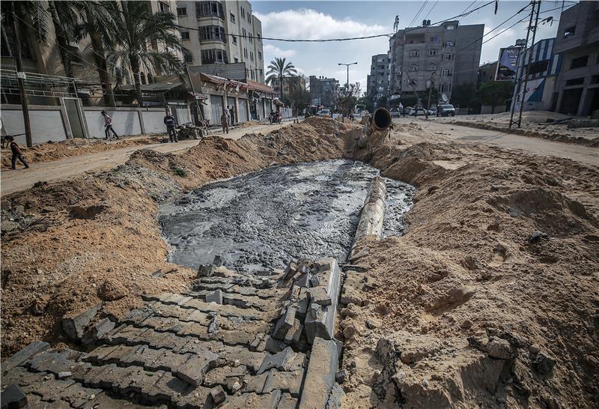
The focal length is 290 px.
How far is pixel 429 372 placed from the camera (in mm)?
2568

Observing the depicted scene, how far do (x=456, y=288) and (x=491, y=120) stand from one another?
110ft

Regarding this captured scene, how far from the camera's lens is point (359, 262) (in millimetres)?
5508

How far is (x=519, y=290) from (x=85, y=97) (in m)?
26.1

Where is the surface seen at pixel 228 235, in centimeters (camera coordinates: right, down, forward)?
(-179, 78, 729)

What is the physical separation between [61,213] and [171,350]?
18.7 ft

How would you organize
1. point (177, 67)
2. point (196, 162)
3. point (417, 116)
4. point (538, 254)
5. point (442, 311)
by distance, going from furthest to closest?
1. point (417, 116)
2. point (177, 67)
3. point (196, 162)
4. point (538, 254)
5. point (442, 311)

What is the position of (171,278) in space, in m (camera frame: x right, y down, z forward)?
(-2.12, 1.22, 4.77)

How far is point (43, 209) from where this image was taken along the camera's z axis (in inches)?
269

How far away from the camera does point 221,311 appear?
3736mm

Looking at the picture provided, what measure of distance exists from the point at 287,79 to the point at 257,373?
217 ft

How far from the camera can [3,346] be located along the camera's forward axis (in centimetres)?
351

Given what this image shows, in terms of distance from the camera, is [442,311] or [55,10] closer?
[442,311]

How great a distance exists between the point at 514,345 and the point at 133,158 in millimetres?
11715

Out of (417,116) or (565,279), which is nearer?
(565,279)

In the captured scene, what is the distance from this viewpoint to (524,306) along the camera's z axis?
3246mm

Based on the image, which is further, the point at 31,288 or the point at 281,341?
the point at 31,288

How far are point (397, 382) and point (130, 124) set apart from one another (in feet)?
72.7

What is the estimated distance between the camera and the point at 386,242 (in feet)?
19.4

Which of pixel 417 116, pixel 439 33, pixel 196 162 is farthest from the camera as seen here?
pixel 439 33

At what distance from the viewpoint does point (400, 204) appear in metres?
9.37

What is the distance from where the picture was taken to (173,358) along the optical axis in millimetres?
2977

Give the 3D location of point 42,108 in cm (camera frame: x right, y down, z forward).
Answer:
(-1284, -477, 1441)
